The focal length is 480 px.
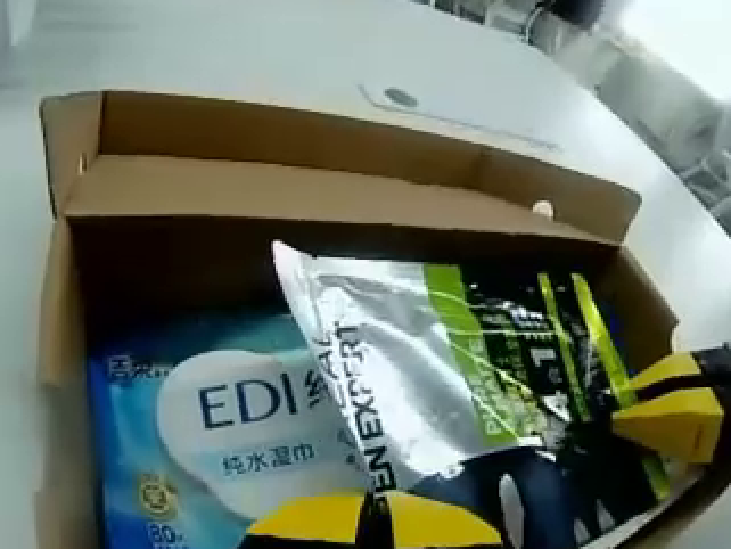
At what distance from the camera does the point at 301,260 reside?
0.493 feet

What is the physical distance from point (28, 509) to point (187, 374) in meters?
0.093

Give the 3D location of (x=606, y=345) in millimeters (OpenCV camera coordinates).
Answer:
(106, 31, 191)

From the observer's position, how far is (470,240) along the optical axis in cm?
21.3

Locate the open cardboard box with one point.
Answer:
(310, 167)

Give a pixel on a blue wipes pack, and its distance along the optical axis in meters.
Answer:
(208,452), 0.155 meters

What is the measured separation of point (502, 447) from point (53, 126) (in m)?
0.180

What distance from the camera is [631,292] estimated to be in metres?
0.252

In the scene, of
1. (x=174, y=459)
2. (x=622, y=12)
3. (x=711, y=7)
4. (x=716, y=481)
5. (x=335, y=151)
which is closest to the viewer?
(x=174, y=459)

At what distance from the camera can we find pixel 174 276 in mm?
168

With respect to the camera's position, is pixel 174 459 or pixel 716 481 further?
pixel 716 481

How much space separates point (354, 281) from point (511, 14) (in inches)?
126.66

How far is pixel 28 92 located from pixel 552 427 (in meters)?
0.432

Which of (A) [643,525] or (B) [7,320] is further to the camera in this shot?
(B) [7,320]

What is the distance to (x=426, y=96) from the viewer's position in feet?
1.815

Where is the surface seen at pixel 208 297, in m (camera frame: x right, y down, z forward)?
(-0.061, 0.009, 0.180)

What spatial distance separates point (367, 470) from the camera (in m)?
0.123

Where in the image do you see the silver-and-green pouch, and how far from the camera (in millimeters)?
(447, 372), 152 millimeters

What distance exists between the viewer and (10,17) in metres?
0.319

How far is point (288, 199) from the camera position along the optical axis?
20.3cm
